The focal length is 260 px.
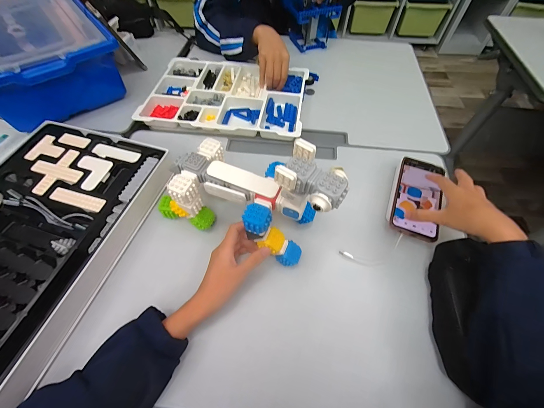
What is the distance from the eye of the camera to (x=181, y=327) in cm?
33.7

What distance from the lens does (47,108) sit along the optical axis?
0.621m

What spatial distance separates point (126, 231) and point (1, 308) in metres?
0.199

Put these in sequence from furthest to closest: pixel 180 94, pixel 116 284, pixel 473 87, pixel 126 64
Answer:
pixel 473 87
pixel 126 64
pixel 180 94
pixel 116 284

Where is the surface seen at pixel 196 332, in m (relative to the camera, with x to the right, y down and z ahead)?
(-0.110, 0.187, 0.372)

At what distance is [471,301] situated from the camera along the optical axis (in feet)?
1.072

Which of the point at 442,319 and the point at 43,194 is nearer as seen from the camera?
the point at 442,319

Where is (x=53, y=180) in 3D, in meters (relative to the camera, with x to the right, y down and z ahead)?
(-0.396, -0.042, 0.462)

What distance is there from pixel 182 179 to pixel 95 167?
23.0 cm

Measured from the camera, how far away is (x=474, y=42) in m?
1.879

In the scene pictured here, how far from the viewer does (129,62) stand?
74.8 cm

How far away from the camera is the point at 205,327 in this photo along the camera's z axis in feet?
1.229

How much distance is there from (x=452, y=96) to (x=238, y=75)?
1.638 metres

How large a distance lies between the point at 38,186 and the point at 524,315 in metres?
0.719

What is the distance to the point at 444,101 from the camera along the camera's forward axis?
1667mm

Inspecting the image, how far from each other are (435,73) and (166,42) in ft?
6.339

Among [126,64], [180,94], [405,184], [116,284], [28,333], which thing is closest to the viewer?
[28,333]

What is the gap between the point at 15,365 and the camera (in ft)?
1.005

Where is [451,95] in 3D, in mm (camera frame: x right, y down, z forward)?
(1169, -705, 1676)

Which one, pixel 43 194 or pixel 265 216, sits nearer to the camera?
pixel 265 216

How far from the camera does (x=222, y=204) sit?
498 millimetres

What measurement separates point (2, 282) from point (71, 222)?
4.94 inches

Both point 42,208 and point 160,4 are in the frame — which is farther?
point 160,4
